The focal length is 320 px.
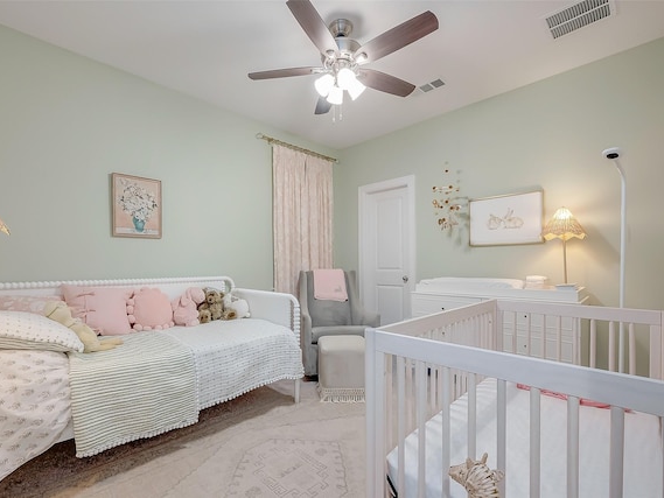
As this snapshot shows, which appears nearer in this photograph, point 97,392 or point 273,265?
point 97,392

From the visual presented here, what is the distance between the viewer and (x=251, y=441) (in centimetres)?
183

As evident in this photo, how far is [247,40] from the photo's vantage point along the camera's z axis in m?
2.04

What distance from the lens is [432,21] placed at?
1.51 meters

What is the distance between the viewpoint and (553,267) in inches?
99.5

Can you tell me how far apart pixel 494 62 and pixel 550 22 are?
16.4 inches

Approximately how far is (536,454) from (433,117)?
3204 mm

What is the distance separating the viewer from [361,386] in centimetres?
239

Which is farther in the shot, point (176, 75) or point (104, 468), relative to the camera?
point (176, 75)

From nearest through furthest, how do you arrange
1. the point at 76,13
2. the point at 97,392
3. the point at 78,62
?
the point at 97,392, the point at 76,13, the point at 78,62

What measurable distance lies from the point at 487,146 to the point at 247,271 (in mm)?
2556

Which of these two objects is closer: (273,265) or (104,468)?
(104,468)

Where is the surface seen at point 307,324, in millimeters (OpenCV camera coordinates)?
(-220, 675, 2832)

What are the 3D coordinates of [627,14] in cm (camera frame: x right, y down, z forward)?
(173, -138, 188)

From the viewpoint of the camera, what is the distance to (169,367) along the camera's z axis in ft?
5.37

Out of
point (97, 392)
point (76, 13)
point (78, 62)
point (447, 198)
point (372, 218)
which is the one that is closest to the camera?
point (97, 392)

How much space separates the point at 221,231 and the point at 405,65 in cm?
208

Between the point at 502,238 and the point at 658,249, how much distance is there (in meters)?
0.95

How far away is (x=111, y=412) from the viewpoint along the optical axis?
1.45 m

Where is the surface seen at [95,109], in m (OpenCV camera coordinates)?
(-1.71, -1.01, 2.27)

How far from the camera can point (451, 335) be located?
1.32m

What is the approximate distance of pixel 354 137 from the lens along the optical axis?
3.76m

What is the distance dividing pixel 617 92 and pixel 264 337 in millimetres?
3013
